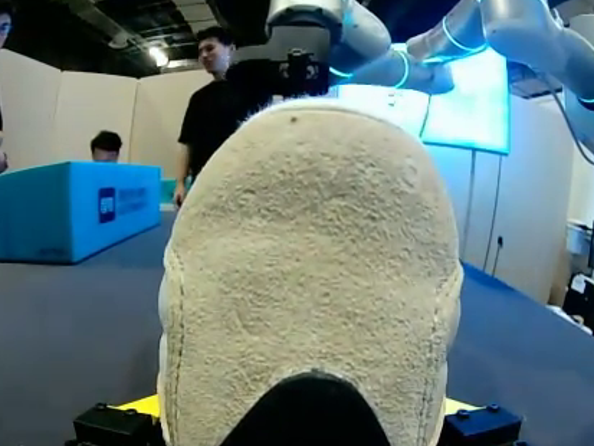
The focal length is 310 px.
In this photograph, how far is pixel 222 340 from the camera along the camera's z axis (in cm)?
6.0

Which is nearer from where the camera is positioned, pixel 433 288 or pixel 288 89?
pixel 433 288

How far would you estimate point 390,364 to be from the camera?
0.06 m

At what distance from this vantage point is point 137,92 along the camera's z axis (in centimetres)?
242.2

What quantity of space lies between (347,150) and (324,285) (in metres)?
0.03

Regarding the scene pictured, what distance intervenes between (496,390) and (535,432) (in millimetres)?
45

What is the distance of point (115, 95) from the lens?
2.24m

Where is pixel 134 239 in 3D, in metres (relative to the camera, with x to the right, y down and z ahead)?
(-0.301, 0.021, 0.508)

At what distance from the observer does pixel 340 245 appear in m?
0.06

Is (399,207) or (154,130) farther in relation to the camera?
(154,130)

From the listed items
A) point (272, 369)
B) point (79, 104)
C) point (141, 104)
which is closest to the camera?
point (272, 369)

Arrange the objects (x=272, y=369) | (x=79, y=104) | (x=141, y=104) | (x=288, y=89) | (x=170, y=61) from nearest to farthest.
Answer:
(x=272, y=369) → (x=288, y=89) → (x=79, y=104) → (x=141, y=104) → (x=170, y=61)

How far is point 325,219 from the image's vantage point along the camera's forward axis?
0.211 ft

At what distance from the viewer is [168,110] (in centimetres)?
240.9

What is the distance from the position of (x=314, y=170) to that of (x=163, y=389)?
0.06 metres

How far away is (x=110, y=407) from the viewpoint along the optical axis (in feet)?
0.24

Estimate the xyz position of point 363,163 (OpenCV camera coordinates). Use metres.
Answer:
(0.014, -0.013, 0.065)

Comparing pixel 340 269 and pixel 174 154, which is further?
pixel 174 154

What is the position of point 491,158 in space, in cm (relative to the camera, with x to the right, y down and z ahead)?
(152.6, -57.6, 204.2)

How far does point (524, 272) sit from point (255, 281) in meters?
2.84

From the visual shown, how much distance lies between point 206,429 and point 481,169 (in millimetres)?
2536

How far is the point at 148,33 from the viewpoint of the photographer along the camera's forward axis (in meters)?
3.30

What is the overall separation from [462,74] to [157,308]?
5.896 feet
